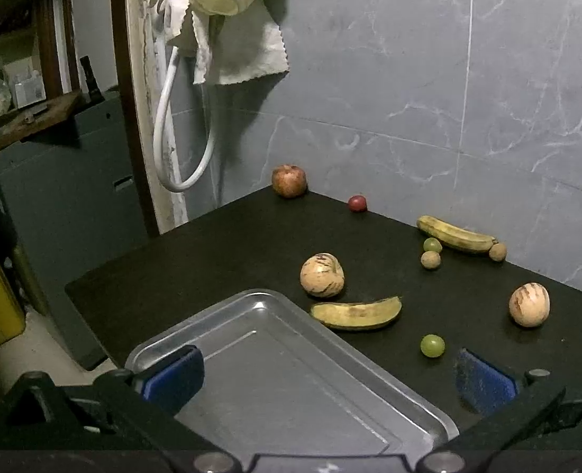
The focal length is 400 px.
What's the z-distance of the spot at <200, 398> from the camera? 36.1 centimeters
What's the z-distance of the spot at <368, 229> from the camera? 62.5 centimeters
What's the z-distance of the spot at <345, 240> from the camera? 60.2 centimeters
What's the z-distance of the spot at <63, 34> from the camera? 146.1 centimeters
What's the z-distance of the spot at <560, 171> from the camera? 42.7 centimeters
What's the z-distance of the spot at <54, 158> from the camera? 99.5 centimeters
